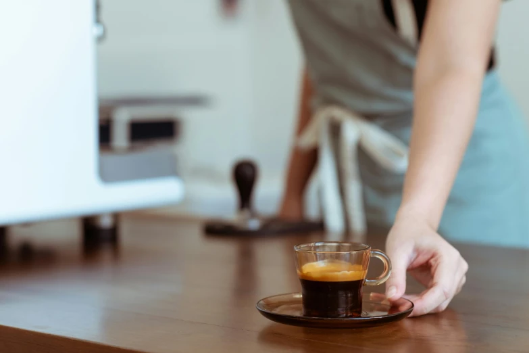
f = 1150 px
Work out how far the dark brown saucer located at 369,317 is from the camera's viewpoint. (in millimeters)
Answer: 973
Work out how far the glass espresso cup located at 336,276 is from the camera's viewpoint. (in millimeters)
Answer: 986
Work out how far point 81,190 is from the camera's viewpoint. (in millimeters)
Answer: 1392
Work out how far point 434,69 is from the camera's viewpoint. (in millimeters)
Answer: 1269
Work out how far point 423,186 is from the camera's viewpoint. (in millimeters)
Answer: 1148
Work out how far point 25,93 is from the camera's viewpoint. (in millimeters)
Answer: 1326
